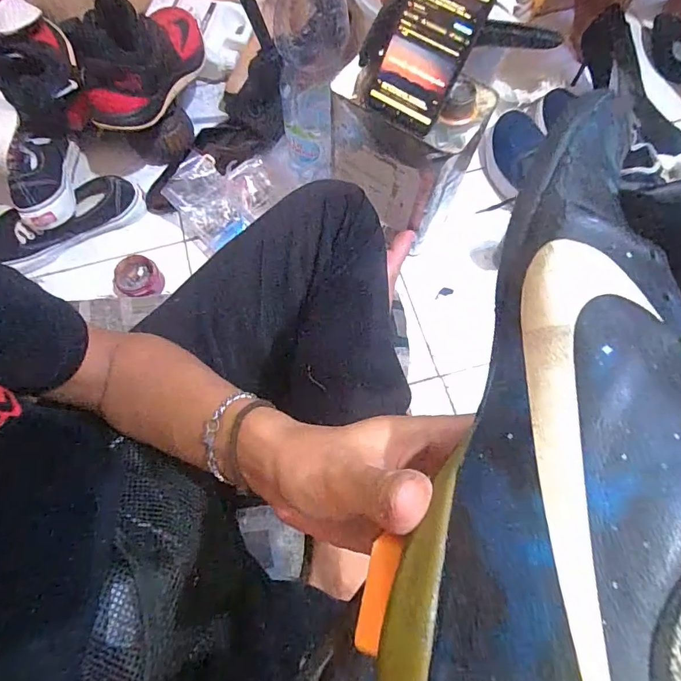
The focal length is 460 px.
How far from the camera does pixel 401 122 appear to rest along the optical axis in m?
0.463

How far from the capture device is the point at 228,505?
463 mm

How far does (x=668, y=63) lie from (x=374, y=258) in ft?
2.341

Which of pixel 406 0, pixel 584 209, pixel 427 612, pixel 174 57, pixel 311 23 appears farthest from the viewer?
pixel 174 57

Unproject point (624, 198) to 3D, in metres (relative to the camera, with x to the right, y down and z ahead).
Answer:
(0.114, -0.058, 0.182)

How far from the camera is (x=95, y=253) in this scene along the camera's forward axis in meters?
0.658

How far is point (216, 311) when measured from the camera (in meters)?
0.485

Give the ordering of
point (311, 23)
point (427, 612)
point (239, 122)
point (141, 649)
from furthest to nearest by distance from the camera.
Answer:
point (239, 122) → point (311, 23) → point (141, 649) → point (427, 612)

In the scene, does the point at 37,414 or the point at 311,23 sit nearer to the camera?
the point at 37,414

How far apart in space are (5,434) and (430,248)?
21.61 inches

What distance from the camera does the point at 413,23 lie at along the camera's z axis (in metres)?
0.412

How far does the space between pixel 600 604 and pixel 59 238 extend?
729 millimetres

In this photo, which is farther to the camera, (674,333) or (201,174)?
(201,174)

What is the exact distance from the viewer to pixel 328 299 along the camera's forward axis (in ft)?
1.553

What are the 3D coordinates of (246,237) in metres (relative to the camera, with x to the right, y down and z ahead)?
(-0.103, -0.114, 0.486)

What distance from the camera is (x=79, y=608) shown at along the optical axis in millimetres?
313

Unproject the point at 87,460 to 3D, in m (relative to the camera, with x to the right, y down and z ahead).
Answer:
(-0.197, 0.092, 0.359)

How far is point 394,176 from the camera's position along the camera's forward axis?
21.00 inches

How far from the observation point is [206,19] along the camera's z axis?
28.58 inches

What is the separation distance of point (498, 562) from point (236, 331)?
386mm

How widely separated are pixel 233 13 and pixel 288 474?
81.2cm

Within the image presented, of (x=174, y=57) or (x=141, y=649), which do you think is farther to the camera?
(x=174, y=57)

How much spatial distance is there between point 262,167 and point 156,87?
17.5 cm
